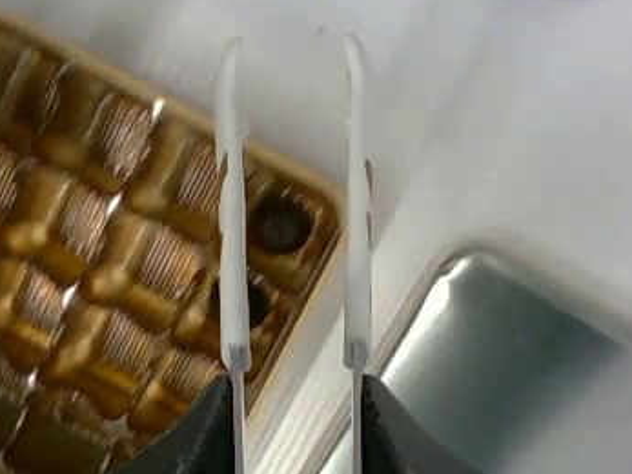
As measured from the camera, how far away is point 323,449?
35.7 centimetres

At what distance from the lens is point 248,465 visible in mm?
358

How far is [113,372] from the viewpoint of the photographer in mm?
320

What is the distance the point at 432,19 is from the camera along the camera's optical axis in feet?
1.101

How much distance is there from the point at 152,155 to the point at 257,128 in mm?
53

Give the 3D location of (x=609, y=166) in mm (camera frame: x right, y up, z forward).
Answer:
(139, 33, 343)

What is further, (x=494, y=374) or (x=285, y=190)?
(x=494, y=374)

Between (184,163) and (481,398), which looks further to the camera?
(481,398)

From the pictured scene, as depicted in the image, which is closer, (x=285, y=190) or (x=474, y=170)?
(x=285, y=190)

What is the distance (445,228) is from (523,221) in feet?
0.124

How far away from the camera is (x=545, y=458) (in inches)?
14.15

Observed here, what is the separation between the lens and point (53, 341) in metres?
0.314

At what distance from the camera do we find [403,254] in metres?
0.348

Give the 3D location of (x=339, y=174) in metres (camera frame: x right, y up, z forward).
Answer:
(0.011, 0.030, 0.344)

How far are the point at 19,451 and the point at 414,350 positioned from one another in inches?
7.48

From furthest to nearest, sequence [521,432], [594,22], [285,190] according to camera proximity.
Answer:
1. [521,432]
2. [594,22]
3. [285,190]

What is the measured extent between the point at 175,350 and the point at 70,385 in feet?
0.163

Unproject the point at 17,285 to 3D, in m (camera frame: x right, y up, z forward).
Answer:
(-0.133, -0.022, 0.313)

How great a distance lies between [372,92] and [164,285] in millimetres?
131

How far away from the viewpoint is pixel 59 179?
12.35 inches

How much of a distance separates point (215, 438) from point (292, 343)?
0.742ft

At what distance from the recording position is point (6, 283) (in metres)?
0.312

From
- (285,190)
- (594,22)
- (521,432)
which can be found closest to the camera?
(285,190)
